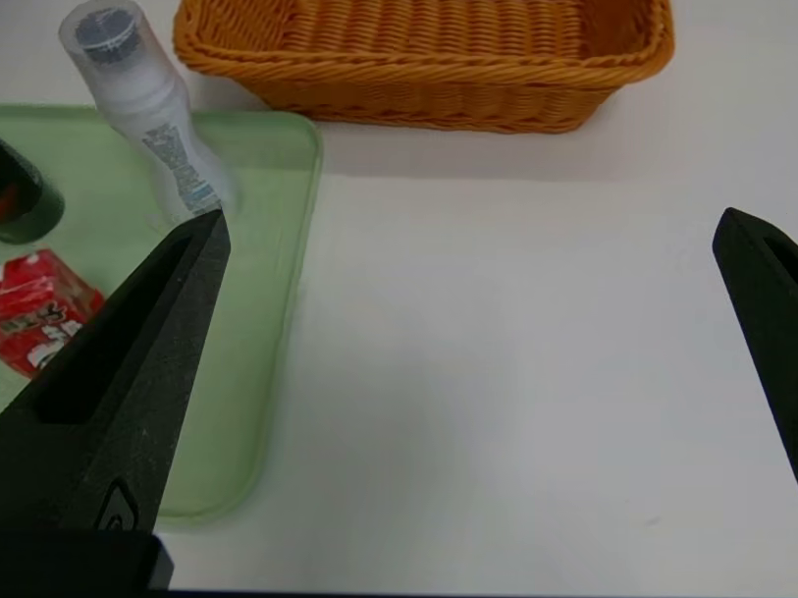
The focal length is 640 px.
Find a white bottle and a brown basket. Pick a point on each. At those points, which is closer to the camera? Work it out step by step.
White bottle: at (110, 43), depth ≈ 28.1 cm
Brown basket: at (437, 14), depth ≈ 48.8 cm
Depths: 28.1 < 48.8
Closer to the camera: white bottle
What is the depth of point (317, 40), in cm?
47.6
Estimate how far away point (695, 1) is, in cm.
49.9
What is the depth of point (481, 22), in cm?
48.0
